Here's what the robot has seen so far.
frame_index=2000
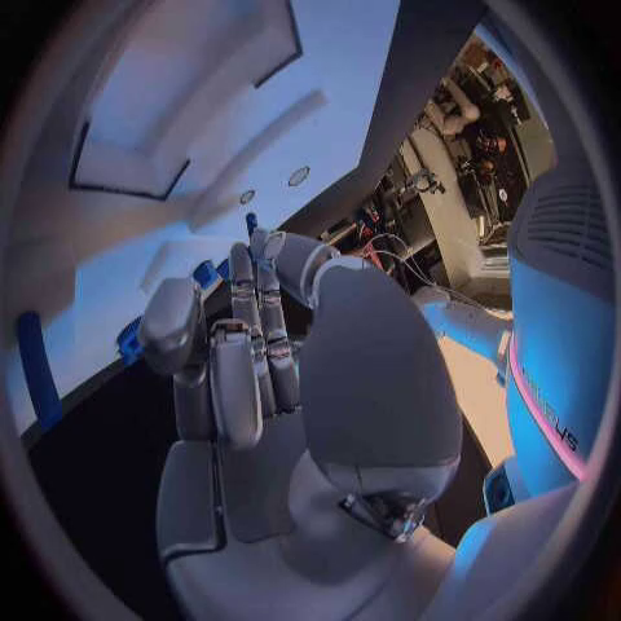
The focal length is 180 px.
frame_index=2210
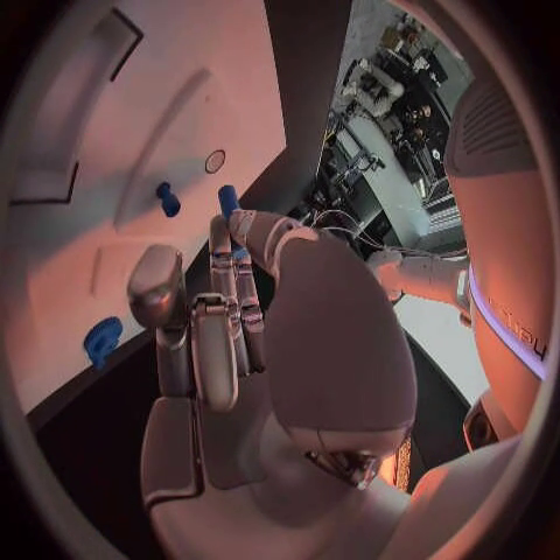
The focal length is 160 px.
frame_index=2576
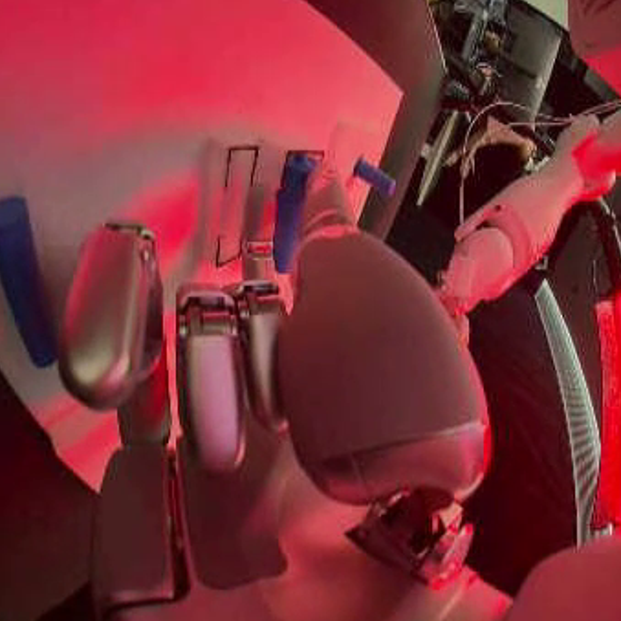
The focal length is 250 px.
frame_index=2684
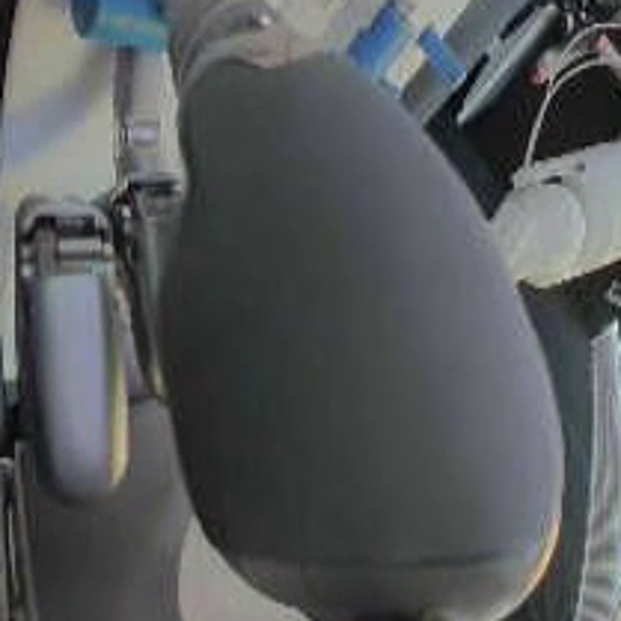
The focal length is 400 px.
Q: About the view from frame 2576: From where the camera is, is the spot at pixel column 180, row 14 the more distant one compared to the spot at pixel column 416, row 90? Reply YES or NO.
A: NO
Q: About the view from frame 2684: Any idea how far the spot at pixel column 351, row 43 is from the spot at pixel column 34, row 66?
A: About 5.7 in apart.
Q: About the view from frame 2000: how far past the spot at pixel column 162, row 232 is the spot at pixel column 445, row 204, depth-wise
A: Looks like 76.1 in.
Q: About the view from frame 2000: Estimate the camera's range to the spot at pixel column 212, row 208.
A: It's roughly 3.9 in from the lens.
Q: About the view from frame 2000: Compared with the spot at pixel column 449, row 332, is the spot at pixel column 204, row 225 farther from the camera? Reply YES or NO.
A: NO
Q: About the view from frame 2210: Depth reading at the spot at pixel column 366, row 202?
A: 47.6 in from the camera.
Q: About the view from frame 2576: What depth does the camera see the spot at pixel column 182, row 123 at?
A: The camera is 3.1 in from the spot at pixel column 182, row 123.
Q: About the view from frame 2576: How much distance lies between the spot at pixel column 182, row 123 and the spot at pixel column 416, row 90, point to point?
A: approx 14.8 in
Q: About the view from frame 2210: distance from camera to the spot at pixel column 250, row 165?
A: About 6.9 in from the camera.
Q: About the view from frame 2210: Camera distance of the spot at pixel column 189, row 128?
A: Approximately 3.0 in.
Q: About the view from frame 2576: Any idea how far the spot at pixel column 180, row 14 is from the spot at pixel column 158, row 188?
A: roughly 2.2 in
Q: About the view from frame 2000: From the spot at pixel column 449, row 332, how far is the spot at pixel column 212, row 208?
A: Just about 21.3 in.
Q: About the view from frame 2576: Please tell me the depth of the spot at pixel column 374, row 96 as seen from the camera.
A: The camera is 7.7 in from the spot at pixel column 374, row 96.
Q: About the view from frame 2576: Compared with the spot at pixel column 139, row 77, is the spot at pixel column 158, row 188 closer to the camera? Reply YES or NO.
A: NO
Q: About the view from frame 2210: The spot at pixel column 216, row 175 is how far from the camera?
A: The spot at pixel column 216, row 175 sits about 5.4 in away.
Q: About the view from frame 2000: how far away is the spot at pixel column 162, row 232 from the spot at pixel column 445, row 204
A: Around 127.8 in.
